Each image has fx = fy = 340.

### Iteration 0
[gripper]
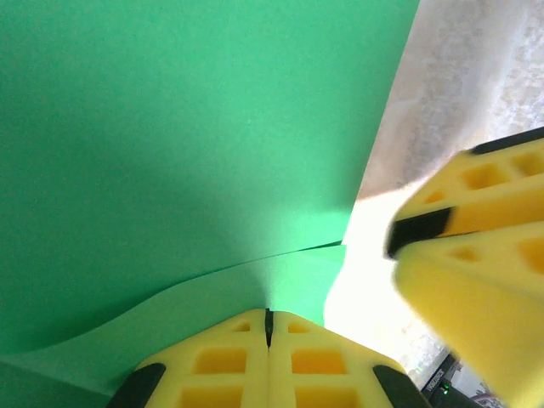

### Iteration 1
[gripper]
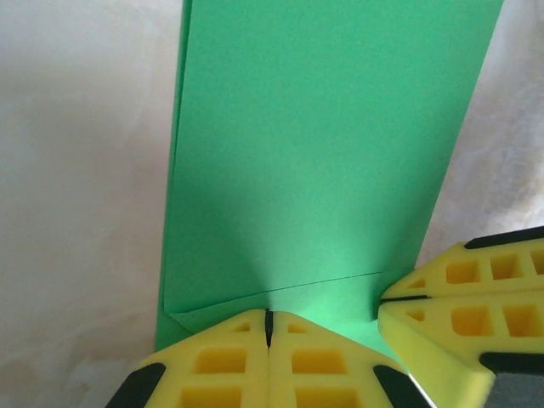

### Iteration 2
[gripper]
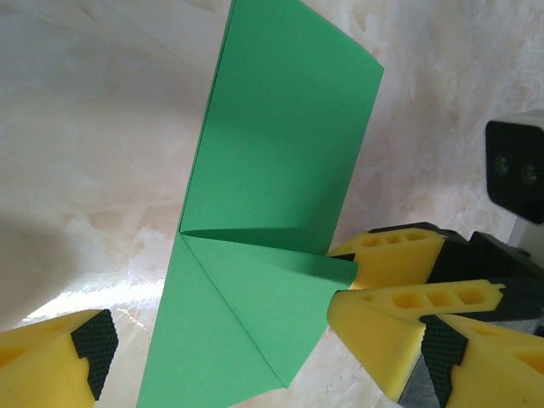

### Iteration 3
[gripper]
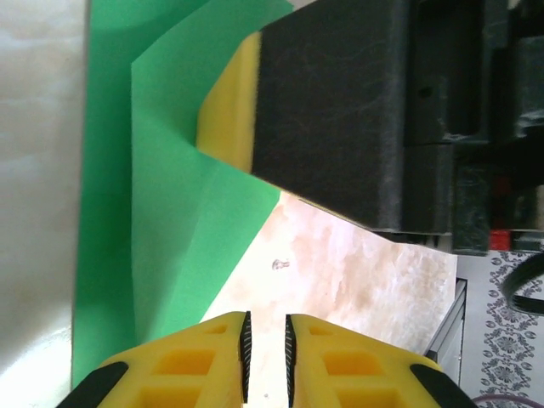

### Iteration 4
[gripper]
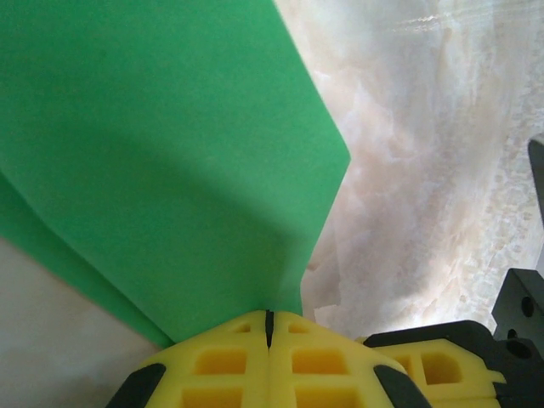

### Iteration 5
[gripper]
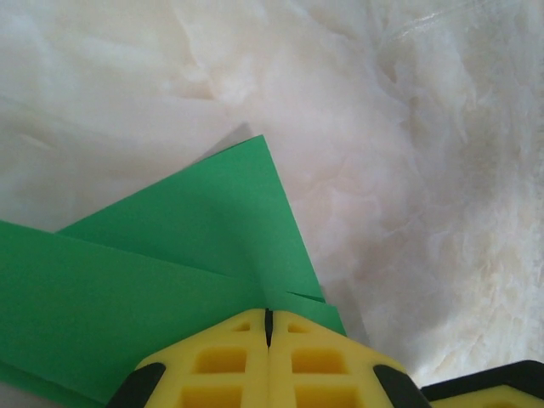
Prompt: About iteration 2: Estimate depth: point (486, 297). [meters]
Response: The depth is 0.123 m.

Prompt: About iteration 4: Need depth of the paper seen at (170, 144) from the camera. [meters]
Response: Roughly 0.064 m from the viewpoint.

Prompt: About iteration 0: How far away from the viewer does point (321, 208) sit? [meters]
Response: 0.094 m from the camera.

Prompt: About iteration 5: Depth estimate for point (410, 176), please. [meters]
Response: About 0.144 m.

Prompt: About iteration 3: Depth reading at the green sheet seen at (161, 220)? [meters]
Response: That's 0.119 m.

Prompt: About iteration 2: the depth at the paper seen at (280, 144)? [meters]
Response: It's roughly 0.147 m from the lens.

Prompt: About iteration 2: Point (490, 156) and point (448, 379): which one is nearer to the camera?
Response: Pretty sure it's point (448, 379).

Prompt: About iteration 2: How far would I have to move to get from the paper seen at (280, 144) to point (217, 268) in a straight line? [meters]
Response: Roughly 0.060 m.

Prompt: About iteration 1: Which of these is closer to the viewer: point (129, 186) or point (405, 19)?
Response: That would be point (129, 186).

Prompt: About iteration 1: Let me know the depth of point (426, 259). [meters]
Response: Looks like 0.132 m.

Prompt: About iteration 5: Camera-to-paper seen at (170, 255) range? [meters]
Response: I'd estimate 0.078 m.

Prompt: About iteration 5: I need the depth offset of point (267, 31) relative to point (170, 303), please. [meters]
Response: That's about 0.020 m.

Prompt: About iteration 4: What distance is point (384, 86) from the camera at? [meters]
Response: Maybe 0.112 m.

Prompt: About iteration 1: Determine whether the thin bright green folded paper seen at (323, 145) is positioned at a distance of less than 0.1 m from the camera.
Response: Yep.

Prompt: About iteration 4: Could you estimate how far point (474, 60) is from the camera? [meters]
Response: Maybe 0.162 m.

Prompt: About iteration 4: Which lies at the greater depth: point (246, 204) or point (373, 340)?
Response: Point (373, 340) lies farther out.

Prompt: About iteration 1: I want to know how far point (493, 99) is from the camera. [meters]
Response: It's 0.122 m away.

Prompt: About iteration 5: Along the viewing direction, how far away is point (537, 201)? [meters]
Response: Estimated at 0.256 m.

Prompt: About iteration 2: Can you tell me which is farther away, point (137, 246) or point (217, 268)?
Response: It's point (217, 268).

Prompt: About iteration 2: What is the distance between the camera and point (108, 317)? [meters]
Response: The depth is 0.092 m.

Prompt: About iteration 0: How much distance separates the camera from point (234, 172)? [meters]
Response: Point (234, 172) sits about 0.068 m away.

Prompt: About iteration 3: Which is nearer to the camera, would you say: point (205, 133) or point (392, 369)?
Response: Point (392, 369) is closest.

